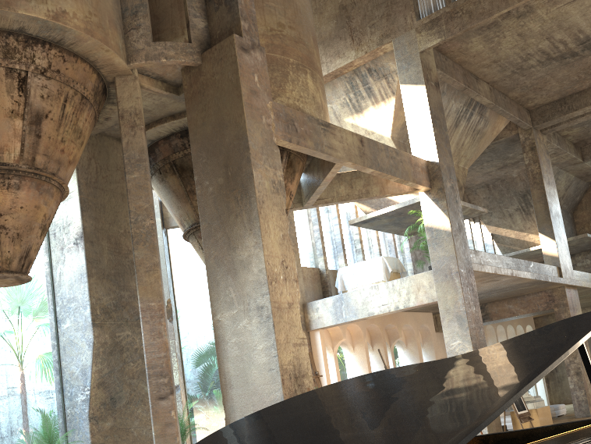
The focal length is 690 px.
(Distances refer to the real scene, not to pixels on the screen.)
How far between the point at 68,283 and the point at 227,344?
11.7 feet

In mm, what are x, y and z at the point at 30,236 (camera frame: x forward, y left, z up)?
(9075, 3496, -190)

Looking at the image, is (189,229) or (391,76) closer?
(189,229)

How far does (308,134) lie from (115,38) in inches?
146

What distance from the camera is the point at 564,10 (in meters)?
16.1

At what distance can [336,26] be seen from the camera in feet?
57.0

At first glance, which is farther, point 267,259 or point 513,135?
point 513,135

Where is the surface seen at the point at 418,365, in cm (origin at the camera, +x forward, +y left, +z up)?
(222, -40, -47)

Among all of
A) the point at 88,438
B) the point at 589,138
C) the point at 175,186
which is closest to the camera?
the point at 88,438

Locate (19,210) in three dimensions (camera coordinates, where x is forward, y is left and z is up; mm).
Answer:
(8887, 3548, 142)

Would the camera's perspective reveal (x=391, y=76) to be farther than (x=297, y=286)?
Yes

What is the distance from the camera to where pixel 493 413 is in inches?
55.9

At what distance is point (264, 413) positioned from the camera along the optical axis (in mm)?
2249

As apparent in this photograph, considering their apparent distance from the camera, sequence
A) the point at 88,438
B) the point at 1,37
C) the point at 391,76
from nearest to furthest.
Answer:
the point at 1,37
the point at 88,438
the point at 391,76

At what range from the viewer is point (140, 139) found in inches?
381

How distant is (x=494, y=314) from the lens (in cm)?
2136

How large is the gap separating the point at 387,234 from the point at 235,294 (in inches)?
531

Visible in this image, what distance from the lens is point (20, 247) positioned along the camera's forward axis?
8.98 m

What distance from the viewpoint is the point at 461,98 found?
19229mm

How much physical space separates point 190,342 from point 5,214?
162 ft

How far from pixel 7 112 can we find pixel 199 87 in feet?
8.48

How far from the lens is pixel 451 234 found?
14663 mm

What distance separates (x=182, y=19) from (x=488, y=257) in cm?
900
